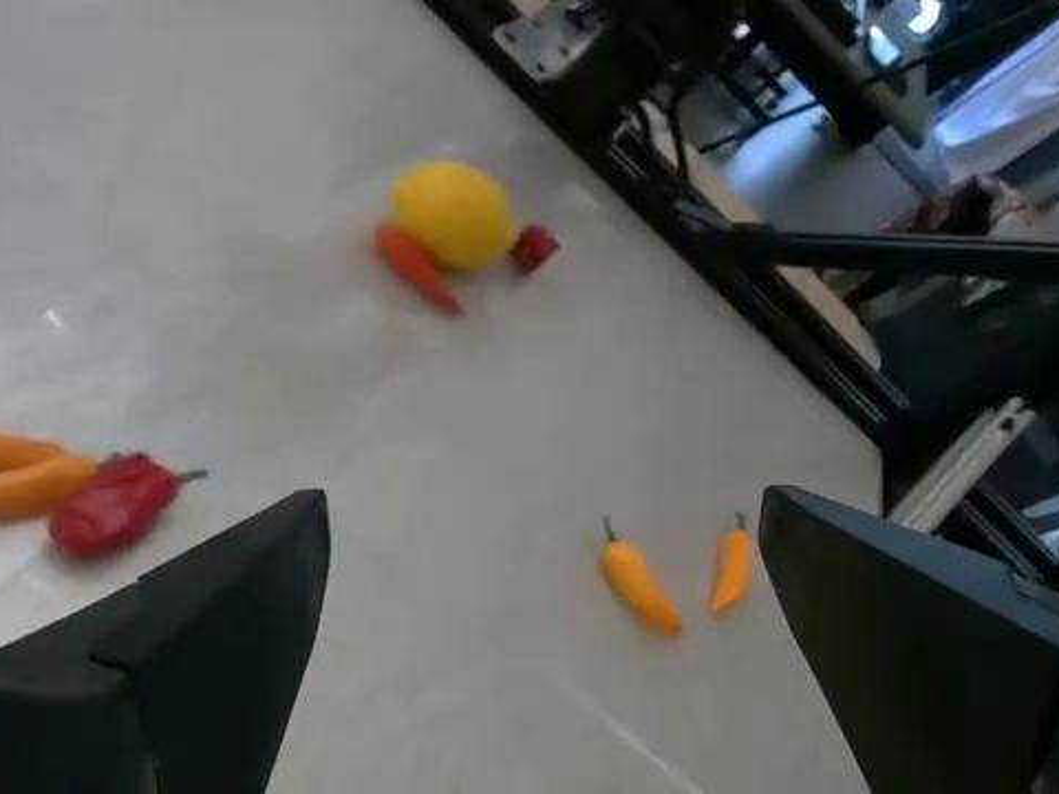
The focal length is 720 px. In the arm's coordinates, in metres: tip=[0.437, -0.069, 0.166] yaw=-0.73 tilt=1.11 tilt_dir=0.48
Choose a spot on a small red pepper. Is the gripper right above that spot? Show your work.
Small red pepper: pixel (111, 497)
Spot straight below the gripper: (198, 731)
Gap right in the image ~ -0.047 m
Gap up in the image ~ 0.056 m
Image right, in the arm's axes = (cos(yaw), sin(yaw)) = (cos(-0.73), sin(-0.73)) = (0.745, -0.667)
Image up, in the arm's axes = (-sin(yaw), cos(yaw)) = (0.667, 0.745)
Move = gap right * image right + gap up * image up = -0.047 * (0.745, -0.667) + 0.056 * (0.667, 0.745) = (0.002, 0.073) m
Target = tip + move = (0.437, -0.069) + (0.002, 0.073) = (0.439, 0.004) m
Length of the move = sqrt(0.002**2 + 0.073**2) = 0.073 m
Lined up (within 0.02 m)? 0.073 >= 0.02, so no
